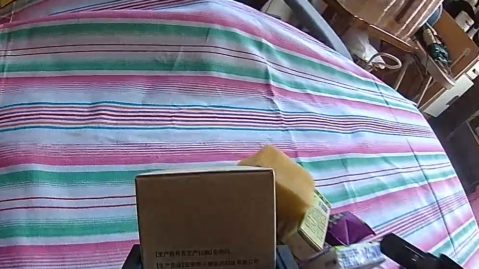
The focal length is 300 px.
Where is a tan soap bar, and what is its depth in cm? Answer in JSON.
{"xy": [295, 186], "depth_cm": 25.7}
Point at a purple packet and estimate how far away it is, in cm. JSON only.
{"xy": [346, 228], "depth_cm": 27.6}
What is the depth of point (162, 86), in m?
0.320
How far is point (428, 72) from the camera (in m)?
1.301
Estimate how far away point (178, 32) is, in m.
0.328
